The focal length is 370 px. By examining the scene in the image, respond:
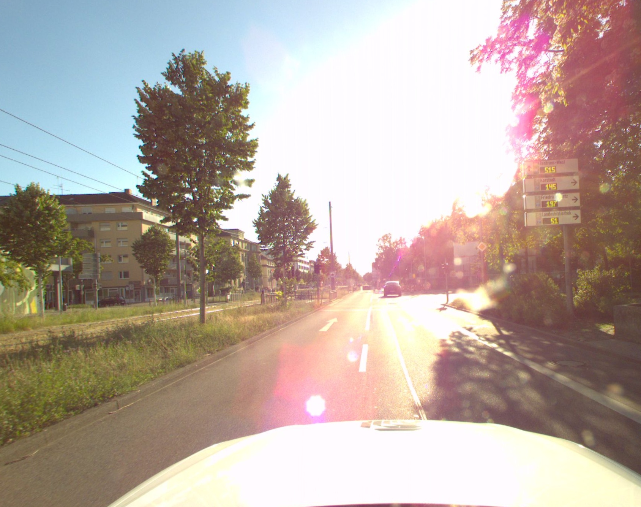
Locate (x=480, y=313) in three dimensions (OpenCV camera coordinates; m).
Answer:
(7.31, 2.69, 15.67)

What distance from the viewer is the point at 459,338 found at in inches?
373

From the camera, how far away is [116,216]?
6940cm

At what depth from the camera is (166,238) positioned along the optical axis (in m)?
32.1

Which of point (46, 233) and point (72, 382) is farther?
point (46, 233)

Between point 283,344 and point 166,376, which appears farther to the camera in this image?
point 283,344

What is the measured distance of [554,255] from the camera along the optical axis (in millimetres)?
43716

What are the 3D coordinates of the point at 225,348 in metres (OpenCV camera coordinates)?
(-2.11, 2.18, 8.92)

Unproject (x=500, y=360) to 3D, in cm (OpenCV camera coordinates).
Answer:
(348, 204, 652)

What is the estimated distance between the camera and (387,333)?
11.2 meters

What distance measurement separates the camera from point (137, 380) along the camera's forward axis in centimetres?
588

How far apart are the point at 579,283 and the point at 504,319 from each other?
10.2ft

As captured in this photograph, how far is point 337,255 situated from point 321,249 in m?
2.37

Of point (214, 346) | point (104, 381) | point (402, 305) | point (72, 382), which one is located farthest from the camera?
point (402, 305)

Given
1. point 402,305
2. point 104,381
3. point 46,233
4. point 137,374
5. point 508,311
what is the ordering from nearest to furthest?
point 104,381 → point 137,374 → point 508,311 → point 46,233 → point 402,305

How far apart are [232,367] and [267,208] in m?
14.8

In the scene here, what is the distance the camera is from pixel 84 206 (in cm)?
7221

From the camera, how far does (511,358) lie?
6.61 metres

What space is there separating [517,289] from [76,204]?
7537 cm

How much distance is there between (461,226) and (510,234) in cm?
306

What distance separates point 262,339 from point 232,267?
128 ft

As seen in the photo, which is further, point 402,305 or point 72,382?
point 402,305

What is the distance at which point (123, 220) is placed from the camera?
228ft
